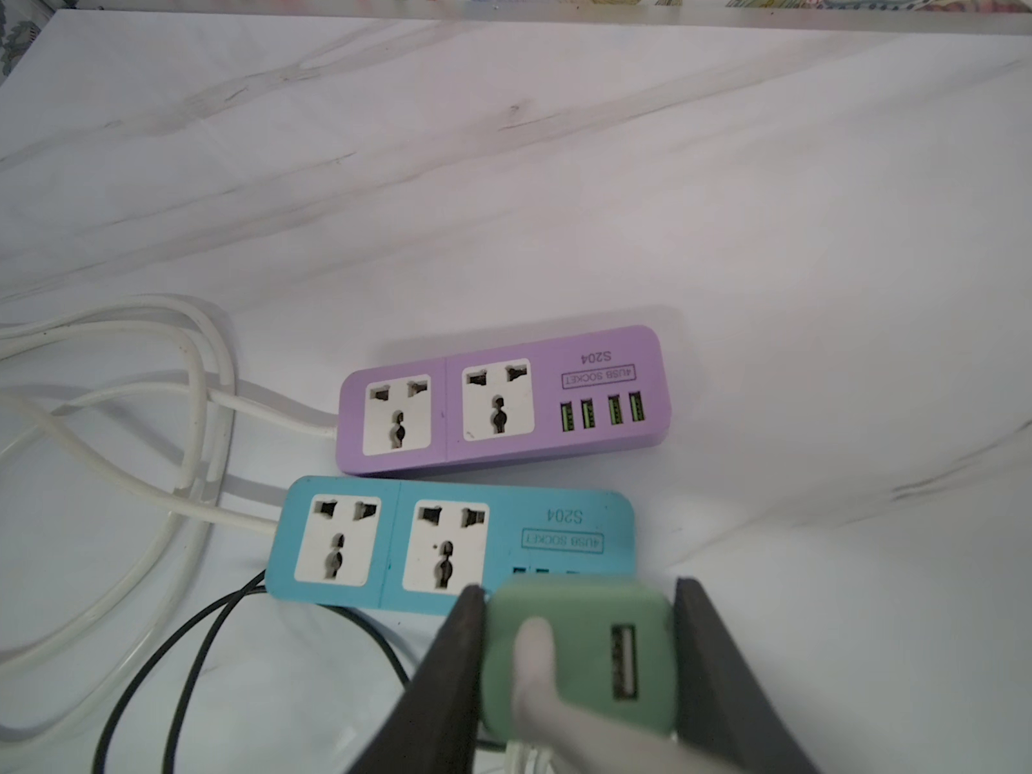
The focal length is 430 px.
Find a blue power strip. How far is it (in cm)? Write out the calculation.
Pixel: (380, 544)
Edges: (274, 539), (635, 558)
Size in pixels = sqrt((635 - 274)^2 + (558 - 539)^2) = 361 px
Actual size: about 15.8 cm
Depth = focal length * actual size / size in pixels = 430 * 15.8 / 361 = 18.8 cm
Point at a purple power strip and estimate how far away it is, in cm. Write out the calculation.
Pixel: (560, 396)
Edges: (337, 431), (666, 382)
Size in pixels = sqrt((666 - 337)^2 + (431 - 382)^2) = 333 px
Actual size: about 15.7 cm
Depth = focal length * actual size / size in pixels = 430 * 15.7 / 333 = 20.3 cm
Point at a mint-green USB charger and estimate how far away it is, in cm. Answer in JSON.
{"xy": [611, 619], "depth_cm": 8.6}
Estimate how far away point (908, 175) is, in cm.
24.0
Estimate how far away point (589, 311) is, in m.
0.241
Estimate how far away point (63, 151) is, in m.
0.353
